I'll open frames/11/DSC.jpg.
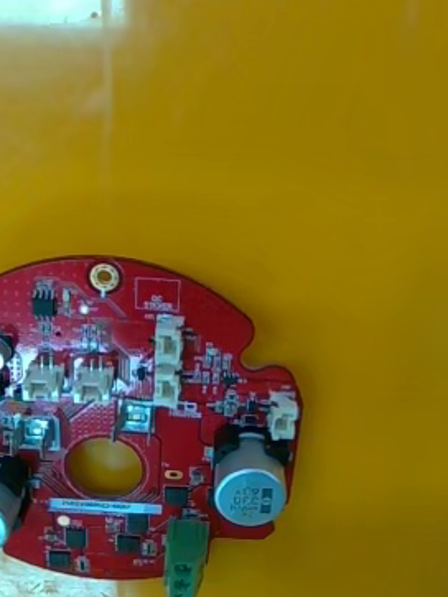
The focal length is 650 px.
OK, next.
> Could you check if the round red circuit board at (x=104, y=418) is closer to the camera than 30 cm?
Yep
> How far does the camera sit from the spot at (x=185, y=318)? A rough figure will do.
14 cm
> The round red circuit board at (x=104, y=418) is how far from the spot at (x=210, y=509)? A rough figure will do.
4 cm
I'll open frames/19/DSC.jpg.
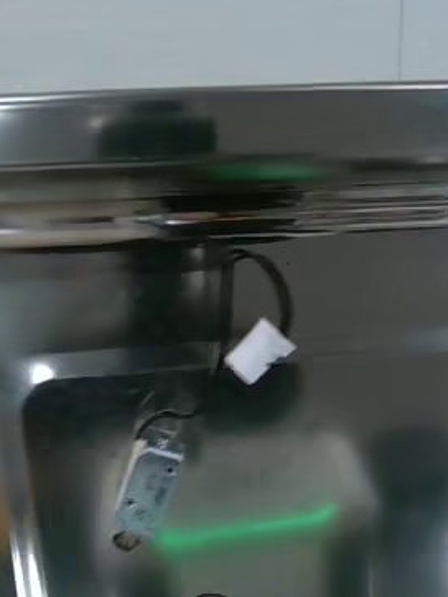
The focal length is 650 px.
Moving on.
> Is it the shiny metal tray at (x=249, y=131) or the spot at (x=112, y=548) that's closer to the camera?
The shiny metal tray at (x=249, y=131)
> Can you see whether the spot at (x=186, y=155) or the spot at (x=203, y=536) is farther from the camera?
The spot at (x=203, y=536)
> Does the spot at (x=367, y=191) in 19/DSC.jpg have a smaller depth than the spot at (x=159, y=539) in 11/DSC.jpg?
Yep
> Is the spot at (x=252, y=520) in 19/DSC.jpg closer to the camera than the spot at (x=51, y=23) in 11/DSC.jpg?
Nope
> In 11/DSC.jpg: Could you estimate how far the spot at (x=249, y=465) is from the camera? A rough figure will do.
14 cm
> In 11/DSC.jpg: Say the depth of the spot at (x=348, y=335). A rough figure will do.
16 cm
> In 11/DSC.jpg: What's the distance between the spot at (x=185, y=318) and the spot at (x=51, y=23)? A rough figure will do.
7 cm
